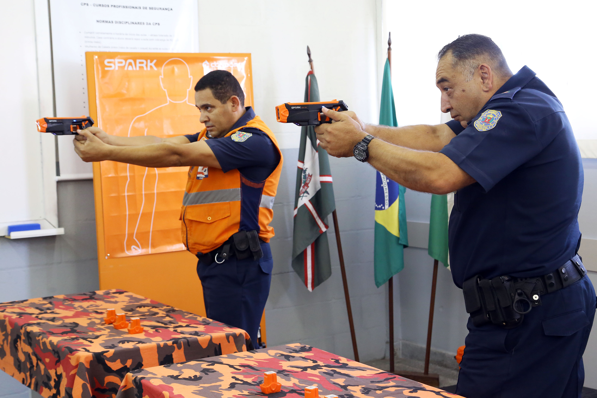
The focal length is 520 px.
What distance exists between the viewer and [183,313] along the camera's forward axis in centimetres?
169

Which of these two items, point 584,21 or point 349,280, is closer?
point 584,21

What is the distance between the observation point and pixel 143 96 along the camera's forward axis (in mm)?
2553

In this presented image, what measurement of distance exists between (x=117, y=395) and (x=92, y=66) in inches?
71.6

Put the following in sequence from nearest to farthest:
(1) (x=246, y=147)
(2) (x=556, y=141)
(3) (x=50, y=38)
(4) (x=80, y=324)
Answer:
(2) (x=556, y=141)
(4) (x=80, y=324)
(1) (x=246, y=147)
(3) (x=50, y=38)

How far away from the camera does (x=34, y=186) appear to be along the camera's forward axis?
250cm

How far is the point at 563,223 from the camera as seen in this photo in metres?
1.27

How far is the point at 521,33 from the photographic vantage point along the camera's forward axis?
2592 millimetres

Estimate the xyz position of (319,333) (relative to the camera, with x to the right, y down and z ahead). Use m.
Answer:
(0.14, 0.87, 3.33)

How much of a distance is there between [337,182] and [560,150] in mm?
2138

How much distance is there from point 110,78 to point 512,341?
2094 mm

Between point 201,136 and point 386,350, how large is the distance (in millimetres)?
2089

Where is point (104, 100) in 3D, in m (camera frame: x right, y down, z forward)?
(-0.93, -0.47, 2.48)

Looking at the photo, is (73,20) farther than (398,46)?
No

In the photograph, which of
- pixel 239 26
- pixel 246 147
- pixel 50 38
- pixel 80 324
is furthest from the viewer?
pixel 239 26

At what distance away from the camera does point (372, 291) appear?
3.51 meters

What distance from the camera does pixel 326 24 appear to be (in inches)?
129

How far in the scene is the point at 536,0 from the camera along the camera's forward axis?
250 cm

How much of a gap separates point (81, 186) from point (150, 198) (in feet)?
1.22

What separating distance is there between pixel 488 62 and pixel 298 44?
1.96m

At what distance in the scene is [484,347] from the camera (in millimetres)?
1305

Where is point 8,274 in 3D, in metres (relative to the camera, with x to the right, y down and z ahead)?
(-1.40, 0.36, 2.49)

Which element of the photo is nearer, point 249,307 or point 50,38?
point 249,307
